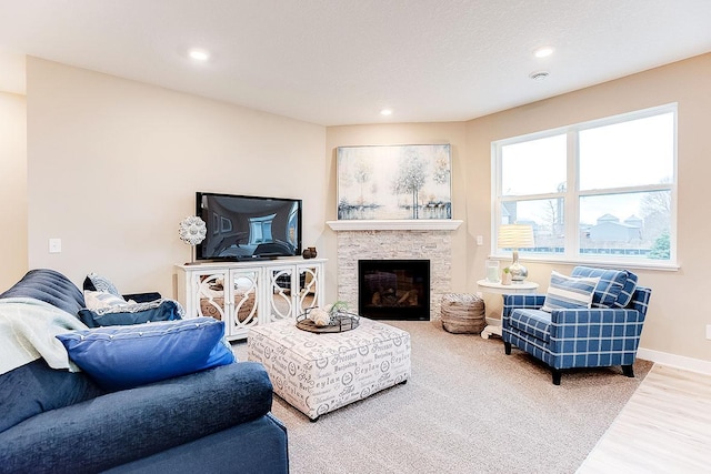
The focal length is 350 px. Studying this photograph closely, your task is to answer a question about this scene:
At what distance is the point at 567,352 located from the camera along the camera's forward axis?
2.67m

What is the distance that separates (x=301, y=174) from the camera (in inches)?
181

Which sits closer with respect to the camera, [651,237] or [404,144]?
[651,237]

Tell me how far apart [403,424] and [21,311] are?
1.93m

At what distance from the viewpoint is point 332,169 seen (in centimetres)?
483

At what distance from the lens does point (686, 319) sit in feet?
10.0

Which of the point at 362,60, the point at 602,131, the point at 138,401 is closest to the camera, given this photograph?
the point at 138,401

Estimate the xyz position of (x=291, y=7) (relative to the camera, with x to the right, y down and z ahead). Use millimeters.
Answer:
(-416, -1496, 2275)

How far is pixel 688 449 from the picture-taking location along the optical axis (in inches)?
75.5

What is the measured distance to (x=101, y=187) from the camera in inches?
128

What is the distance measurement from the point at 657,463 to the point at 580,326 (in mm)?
1026

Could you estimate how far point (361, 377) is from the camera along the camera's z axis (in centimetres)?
235

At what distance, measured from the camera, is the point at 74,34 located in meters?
2.60

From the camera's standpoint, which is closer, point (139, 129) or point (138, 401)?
point (138, 401)

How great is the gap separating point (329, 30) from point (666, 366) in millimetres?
3994

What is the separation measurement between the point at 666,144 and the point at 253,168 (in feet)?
13.8

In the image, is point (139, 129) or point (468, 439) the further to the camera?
point (139, 129)

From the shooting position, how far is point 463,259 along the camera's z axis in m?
4.70

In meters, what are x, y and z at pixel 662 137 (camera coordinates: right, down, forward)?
(2.87, -0.94, 3.27)

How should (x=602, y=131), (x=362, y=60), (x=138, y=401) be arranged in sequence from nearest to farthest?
(x=138, y=401), (x=362, y=60), (x=602, y=131)

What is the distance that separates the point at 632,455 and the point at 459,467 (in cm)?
96

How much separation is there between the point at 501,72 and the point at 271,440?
11.2 feet

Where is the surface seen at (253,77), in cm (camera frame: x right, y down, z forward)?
(-96, -151, 331)
